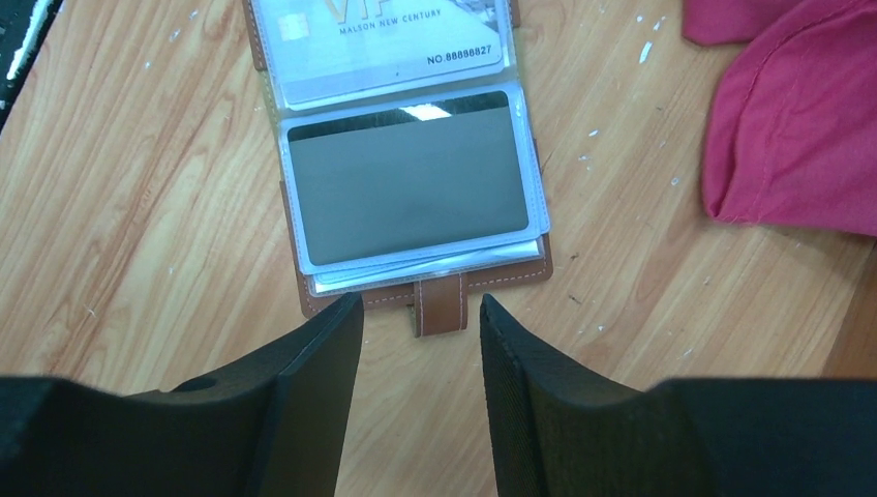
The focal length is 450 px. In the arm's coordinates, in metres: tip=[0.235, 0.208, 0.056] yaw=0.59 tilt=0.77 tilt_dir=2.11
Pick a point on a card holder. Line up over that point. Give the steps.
Card holder: at (436, 297)
Spot straight below the gripper: (415, 288)
Gap right in the picture ≈ 0.009 m
Gap up in the picture ≈ -0.003 m
Picture right, in the arm's axes = (cos(yaw), sin(yaw)) = (cos(0.59), sin(0.59)) = (0.831, 0.556)
Picture up, in the arm's axes = (-sin(yaw), cos(yaw)) = (-0.556, 0.831)
Move = gap right × picture right + gap up × picture up = 0.009 × (0.831, 0.556) + (-0.003) × (-0.556, 0.831) = (0.009, 0.003) m
Target = tip + move = (0.235, 0.208) + (0.009, 0.003) = (0.244, 0.211) m
Distance to move = √(0.009² + 0.003²) = 0.009 m
Already lined up (within 0.02 m)? 0.009 < 0.02, so yes
